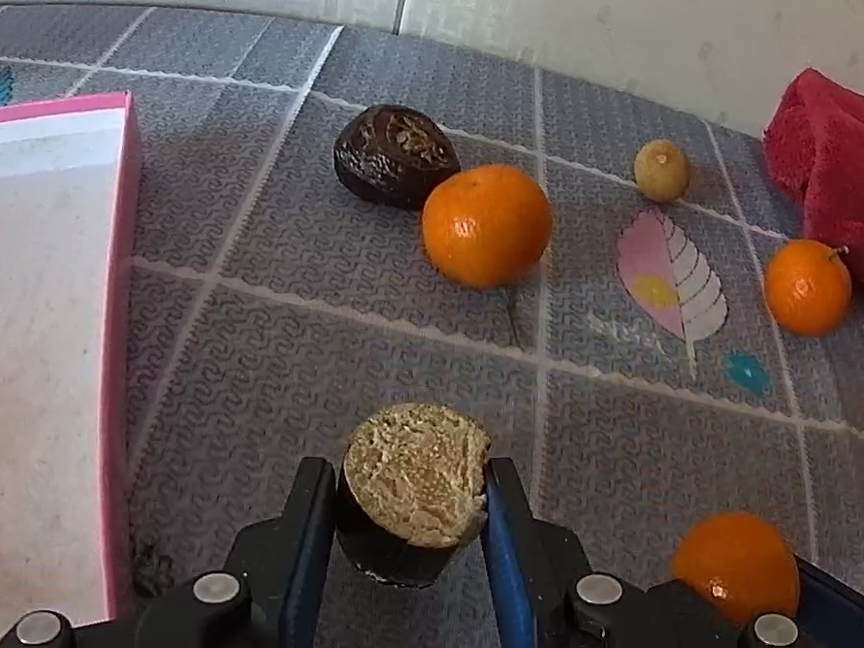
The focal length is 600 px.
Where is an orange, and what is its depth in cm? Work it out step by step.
Pixel: (486, 221)
Opposite edges: (422, 242), (549, 211)
Span in the image = √((549 - 422)² + (242 - 211)²) = 131 px
Real span ≈ 3.9 cm
Distance from the camera = focal length · real span / span in the image = 600 · 3.9 / 131 = 17.9 cm
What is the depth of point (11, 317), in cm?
15.0
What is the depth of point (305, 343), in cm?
16.7
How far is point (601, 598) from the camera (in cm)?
7.1
